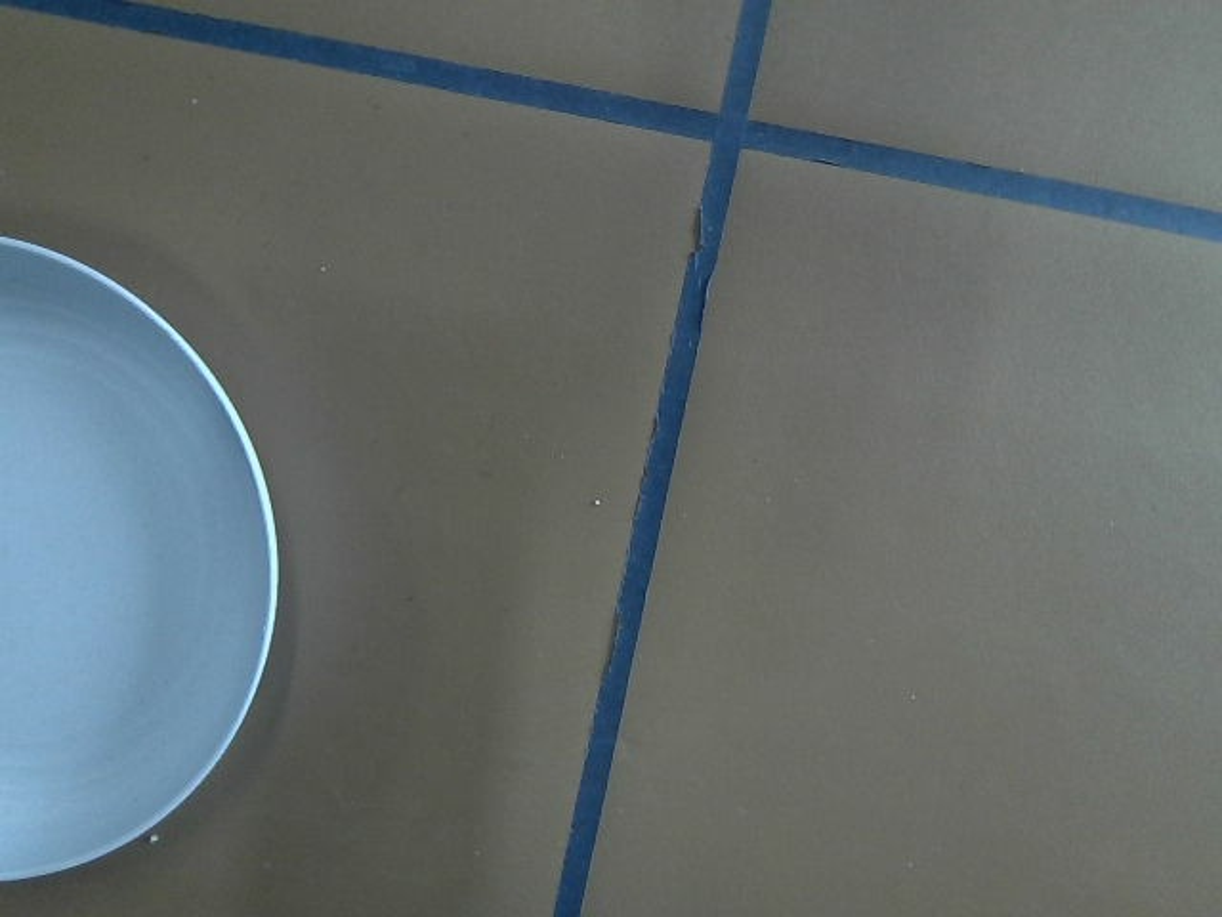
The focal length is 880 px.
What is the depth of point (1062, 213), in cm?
31.4
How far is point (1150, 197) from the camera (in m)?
0.313
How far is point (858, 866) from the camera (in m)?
0.333
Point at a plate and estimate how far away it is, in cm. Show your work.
Position in the image: (138, 533)
Opposite edges: (138, 300), (138, 835)
Size in the image = 835 - 300 = 535 px
Physical size ~ 19.3 cm
Depth = focal length * physical size / size in the image = 880 * 19.3 / 535 = 31.7 cm
